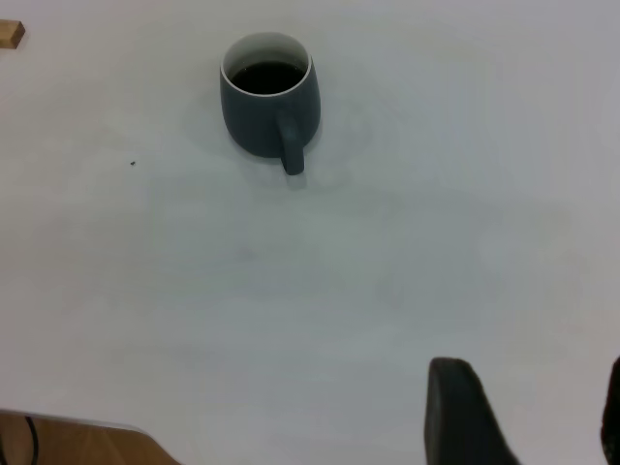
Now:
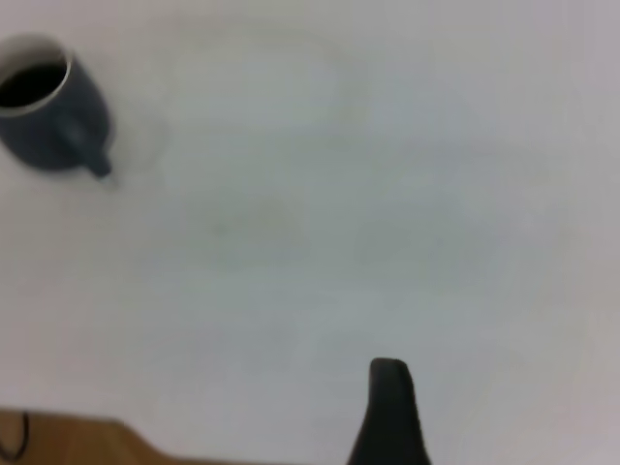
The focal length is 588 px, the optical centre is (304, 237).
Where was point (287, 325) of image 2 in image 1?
[306, 351]
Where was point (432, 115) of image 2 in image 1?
[454, 157]
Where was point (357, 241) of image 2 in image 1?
[378, 273]
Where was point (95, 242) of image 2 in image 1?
[126, 262]
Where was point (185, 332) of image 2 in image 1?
[207, 352]
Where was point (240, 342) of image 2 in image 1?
[260, 365]
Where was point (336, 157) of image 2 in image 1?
[360, 192]
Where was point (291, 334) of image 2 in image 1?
[310, 360]
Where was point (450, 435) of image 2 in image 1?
out of view
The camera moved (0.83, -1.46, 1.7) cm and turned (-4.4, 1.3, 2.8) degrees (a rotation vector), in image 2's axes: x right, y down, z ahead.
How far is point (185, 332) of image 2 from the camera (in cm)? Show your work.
Match in image 1: (207, 352)
Lens distortion: small
With the camera's turn undone = (207, 352) rotated by (4.4, -1.3, -2.8) degrees = (199, 311)
Shift in y = 311 - 332 = -21 px
Pixels from centre = 311 - 237 = 74 px
Depth = (focal length × move down - pixels from centre × move ahead) / shift = (588 × (-1.46) - 74 × 1.7) / (-21) = (-858.48 - 125.8) / (-21) = -984.28 / (-21) = 46.9 cm
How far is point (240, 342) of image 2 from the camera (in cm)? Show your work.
Match in image 1: (260, 365)
Lens distortion: small
With the camera's turn undone = (260, 365) rotated by (4.4, -1.3, -2.8) degrees = (252, 321)
Shift in y = 321 - 342 = -21 px
Pixels from centre = 321 - 237 = 84 px
Depth = (focal length × move down - pixels from centre × move ahead) / shift = (588 × (-1.46) - 84 × 1.7) / (-21) = (-858.48 - 142.8) / (-21) = -1001.28 / (-21) = 47.7 cm
